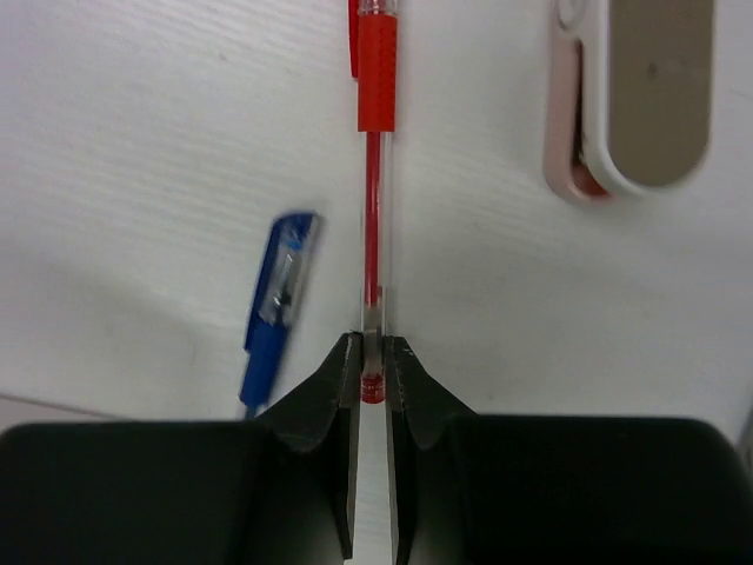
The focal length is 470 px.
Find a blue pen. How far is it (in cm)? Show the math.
Location: (275, 305)
Edge pixels: (250, 307), (294, 318)
Size in the image = √((294 − 250)² + (318 − 307)²) = 45 px
Actual size ≈ 1.4 cm
Depth = focal length × actual size ÷ size in the image = 470 × 1.4 ÷ 45 = 14.6 cm
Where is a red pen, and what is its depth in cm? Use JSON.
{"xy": [374, 40], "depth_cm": 12.3}
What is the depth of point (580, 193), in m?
0.13
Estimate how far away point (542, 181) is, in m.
0.14
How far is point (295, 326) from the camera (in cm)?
15.1
